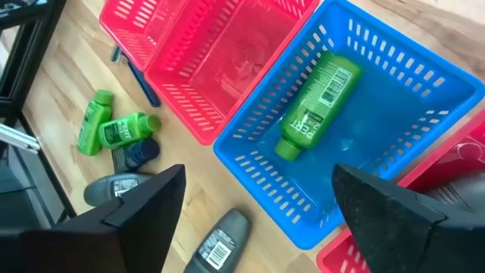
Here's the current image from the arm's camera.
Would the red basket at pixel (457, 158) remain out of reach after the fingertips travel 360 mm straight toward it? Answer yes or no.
No.

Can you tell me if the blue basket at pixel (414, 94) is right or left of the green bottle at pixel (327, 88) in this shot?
right

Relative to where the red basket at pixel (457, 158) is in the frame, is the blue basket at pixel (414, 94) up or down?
up

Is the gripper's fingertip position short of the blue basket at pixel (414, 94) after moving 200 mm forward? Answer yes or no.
No.

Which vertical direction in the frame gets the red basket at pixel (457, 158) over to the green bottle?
up

